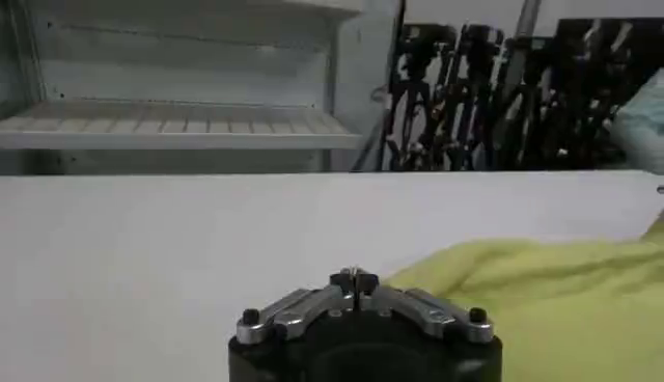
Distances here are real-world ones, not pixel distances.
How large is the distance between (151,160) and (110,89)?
0.250 metres

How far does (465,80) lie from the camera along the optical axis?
1.281 m

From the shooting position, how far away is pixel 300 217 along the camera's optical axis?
389 millimetres

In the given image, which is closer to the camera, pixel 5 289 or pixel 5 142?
pixel 5 289

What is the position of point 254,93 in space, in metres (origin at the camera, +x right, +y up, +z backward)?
(-0.280, 0.362, -1.222)

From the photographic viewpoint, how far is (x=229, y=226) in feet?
1.167

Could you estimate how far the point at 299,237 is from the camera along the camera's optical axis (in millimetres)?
351

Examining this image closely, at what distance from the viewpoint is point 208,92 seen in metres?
1.172

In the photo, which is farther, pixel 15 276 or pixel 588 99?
pixel 588 99

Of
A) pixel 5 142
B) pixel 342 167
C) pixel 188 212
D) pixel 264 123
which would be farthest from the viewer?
pixel 342 167

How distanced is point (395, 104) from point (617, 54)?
2.818 feet

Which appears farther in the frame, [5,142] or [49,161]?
[49,161]

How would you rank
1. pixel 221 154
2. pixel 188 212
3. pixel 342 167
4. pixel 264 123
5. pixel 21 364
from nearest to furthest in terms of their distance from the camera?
pixel 21 364 < pixel 188 212 < pixel 264 123 < pixel 221 154 < pixel 342 167

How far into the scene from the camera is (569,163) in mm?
1290

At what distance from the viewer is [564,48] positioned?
4.059 feet

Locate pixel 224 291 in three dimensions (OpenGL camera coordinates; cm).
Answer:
(-8.6, -7.6, -27.0)

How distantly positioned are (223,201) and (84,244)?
0.462ft

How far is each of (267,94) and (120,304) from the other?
1086 mm

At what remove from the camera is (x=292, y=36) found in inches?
46.48

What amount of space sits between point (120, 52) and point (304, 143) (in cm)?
65.9

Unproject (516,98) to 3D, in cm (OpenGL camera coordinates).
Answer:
(75.6, 40.1, -140.5)

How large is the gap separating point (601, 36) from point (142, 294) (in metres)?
2.079

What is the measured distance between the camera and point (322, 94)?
1.283 m
